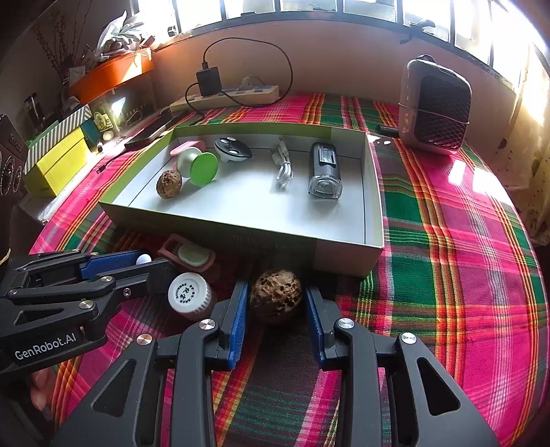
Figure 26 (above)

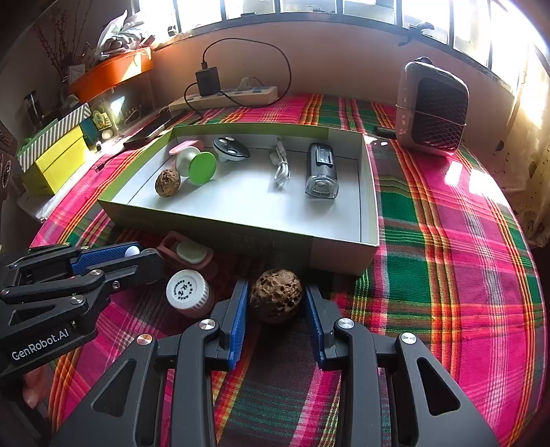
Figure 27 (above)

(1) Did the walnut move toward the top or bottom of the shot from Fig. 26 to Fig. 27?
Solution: Bottom
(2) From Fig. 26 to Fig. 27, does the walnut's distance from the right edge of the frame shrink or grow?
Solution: Shrink
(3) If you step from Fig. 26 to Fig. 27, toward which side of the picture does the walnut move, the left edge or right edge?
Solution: Right edge
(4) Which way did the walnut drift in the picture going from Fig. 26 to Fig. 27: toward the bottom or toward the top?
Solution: Toward the bottom
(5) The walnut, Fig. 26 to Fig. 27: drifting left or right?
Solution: Right
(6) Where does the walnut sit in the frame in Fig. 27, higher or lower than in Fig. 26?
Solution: Lower
